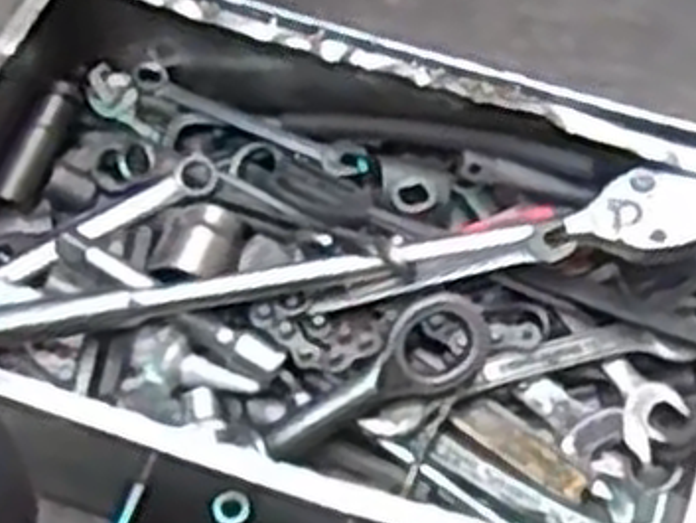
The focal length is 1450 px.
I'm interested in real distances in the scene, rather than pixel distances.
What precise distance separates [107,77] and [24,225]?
10.5cm

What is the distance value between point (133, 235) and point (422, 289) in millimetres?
155

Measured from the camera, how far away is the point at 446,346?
714 millimetres

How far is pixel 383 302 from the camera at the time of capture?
2.278 ft

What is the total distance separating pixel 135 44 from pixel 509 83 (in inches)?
8.71

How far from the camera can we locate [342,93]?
77.1 centimetres

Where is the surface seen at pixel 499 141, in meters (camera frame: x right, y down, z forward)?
(0.078, -0.061, 0.738)

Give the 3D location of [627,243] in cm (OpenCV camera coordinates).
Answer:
(13.7, -0.9, 70.2)

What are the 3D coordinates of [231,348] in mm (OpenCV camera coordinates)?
(-55, 42, 701)

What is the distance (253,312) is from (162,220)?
0.077m

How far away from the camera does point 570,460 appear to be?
2.279 feet

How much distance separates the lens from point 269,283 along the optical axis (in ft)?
2.301

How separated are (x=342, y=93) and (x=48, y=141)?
0.164m

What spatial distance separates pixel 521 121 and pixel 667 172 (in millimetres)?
78

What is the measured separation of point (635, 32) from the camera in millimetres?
801

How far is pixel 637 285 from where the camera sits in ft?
2.467

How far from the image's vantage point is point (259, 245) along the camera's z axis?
740 mm

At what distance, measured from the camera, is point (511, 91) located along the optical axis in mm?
729
